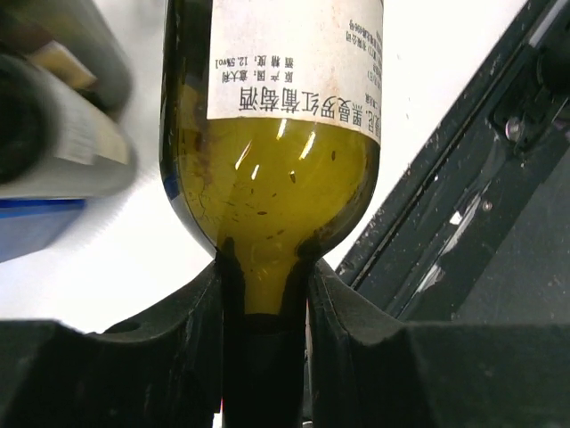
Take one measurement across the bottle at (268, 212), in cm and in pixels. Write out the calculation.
Real size ≈ 6.2 cm
Edges: (176, 211), (361, 215)
Apparent size = √((361 − 176)² + (215 − 211)²) = 185 px
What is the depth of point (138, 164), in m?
0.339
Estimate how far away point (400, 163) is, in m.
0.397
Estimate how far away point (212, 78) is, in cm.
9.4
